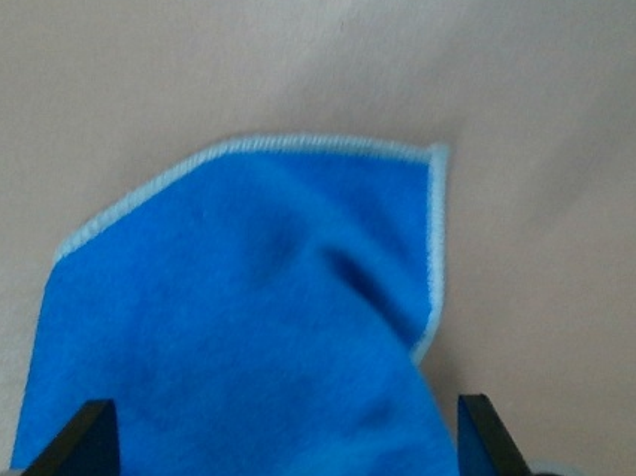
the cloth located at (251, 303) separation from fingertips:
5.8 centimeters
